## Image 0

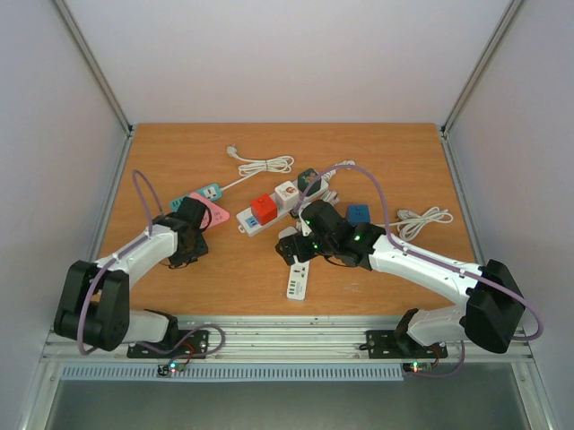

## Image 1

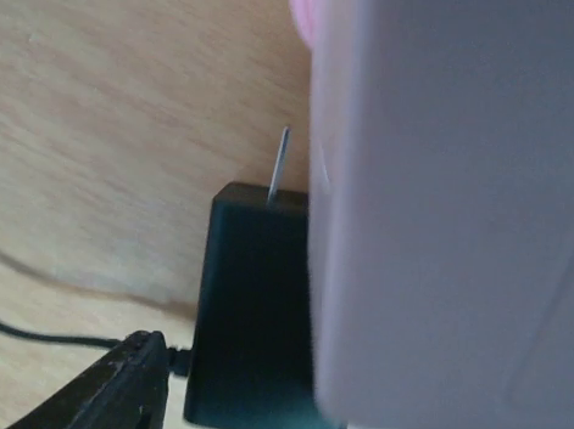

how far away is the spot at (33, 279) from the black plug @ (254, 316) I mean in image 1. 6.4 centimeters.
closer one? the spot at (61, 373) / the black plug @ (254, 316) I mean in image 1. The black plug @ (254, 316).
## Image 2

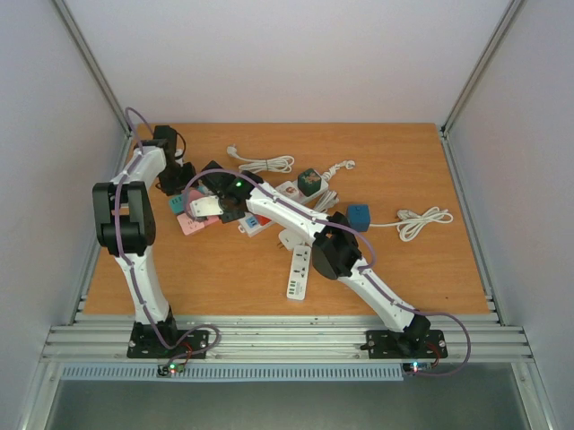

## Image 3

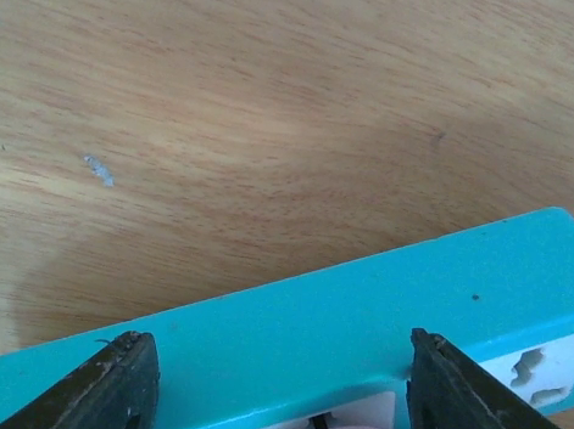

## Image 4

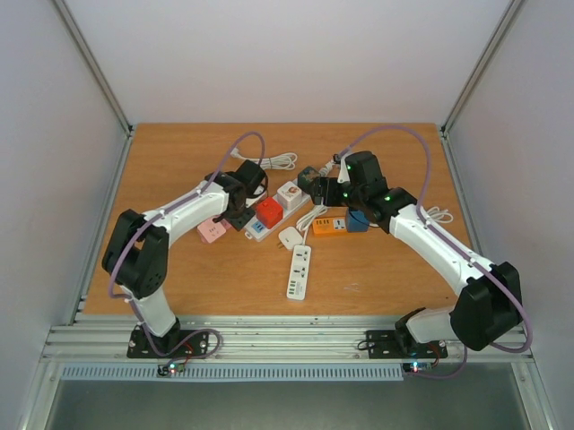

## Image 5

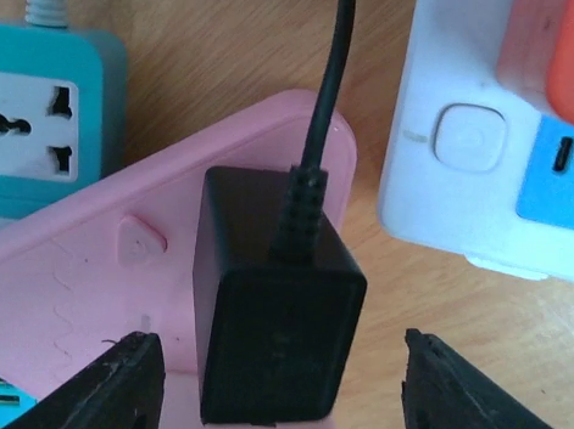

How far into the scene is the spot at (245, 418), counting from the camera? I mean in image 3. 9.8 centimeters.
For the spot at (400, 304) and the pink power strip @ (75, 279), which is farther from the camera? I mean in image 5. The spot at (400, 304).
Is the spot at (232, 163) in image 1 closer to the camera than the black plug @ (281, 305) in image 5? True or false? False.
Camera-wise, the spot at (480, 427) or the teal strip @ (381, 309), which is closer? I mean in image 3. The spot at (480, 427).
